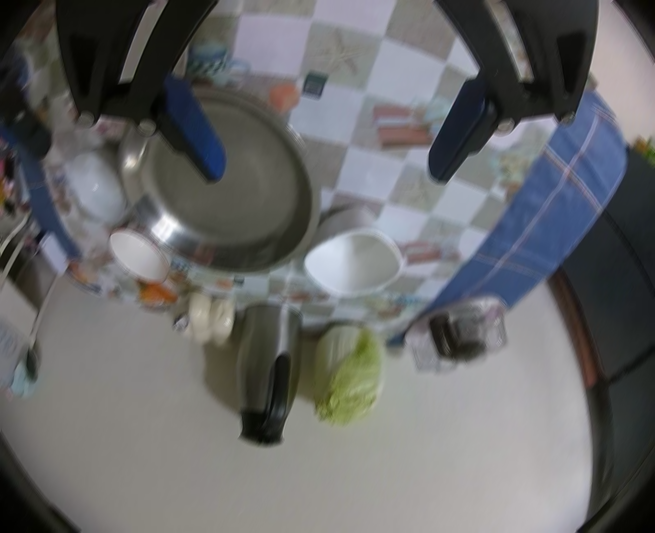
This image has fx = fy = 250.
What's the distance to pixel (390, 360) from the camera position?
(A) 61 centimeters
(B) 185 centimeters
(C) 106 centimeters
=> (A) 61 centimeters
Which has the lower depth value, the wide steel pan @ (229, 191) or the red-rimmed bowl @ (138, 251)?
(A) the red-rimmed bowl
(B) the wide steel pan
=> (B) the wide steel pan
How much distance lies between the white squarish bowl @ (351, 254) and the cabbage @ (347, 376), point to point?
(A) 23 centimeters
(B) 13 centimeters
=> (A) 23 centimeters
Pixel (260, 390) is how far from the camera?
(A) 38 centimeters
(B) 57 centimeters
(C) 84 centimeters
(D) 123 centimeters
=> (A) 38 centimeters
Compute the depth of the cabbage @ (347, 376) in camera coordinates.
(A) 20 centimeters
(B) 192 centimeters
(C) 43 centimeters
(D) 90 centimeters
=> (C) 43 centimeters
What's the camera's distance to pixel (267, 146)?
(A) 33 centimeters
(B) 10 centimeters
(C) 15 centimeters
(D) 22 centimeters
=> (D) 22 centimeters
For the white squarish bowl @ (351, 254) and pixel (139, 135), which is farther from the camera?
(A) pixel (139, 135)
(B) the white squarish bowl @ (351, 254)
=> (B) the white squarish bowl @ (351, 254)
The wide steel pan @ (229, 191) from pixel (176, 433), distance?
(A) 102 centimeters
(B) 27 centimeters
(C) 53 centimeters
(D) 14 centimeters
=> (C) 53 centimeters
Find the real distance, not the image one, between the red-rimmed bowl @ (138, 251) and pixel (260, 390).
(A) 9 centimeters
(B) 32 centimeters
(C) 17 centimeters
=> (B) 32 centimeters
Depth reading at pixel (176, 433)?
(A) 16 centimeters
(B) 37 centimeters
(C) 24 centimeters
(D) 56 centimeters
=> (B) 37 centimeters
